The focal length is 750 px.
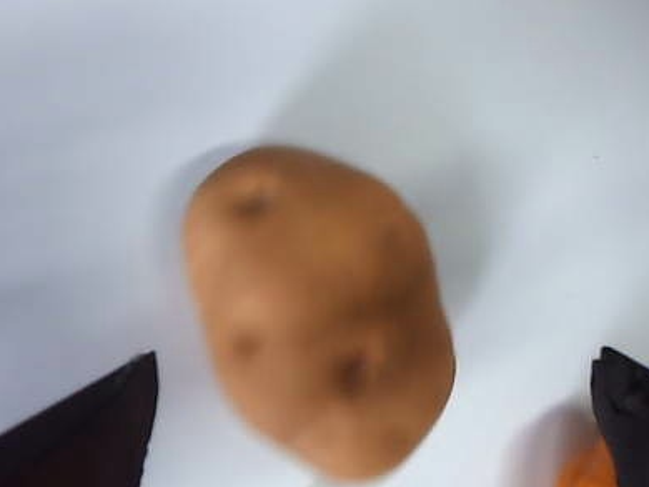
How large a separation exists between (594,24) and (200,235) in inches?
6.97

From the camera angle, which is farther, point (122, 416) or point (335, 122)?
point (335, 122)

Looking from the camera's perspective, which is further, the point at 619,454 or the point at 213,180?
the point at 213,180

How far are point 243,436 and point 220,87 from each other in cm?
11.5

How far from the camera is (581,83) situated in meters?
0.275

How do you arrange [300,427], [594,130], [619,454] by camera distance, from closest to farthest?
[619,454], [300,427], [594,130]

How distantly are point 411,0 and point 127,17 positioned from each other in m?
0.100

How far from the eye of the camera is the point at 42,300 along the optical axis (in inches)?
9.35

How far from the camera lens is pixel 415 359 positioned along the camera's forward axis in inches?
7.32

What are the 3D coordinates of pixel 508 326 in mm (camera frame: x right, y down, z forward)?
(63, 29, 257)

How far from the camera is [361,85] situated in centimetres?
26.3

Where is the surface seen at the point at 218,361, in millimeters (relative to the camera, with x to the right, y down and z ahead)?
(-27, 30, 196)

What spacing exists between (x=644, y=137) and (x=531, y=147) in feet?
0.149

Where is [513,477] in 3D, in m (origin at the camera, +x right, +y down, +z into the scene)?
(0.063, 0.078, 0.249)

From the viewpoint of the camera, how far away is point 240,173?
7.78 inches

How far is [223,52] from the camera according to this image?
25.9 cm

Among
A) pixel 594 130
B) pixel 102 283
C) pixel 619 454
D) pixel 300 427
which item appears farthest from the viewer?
pixel 594 130

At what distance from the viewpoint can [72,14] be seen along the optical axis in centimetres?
25.3

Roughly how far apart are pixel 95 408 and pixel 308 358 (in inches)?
3.18

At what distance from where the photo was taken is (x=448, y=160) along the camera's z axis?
10.35 inches

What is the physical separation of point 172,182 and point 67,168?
3.2 cm

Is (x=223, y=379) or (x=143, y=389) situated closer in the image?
(x=143, y=389)

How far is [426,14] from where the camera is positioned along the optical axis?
0.272 m
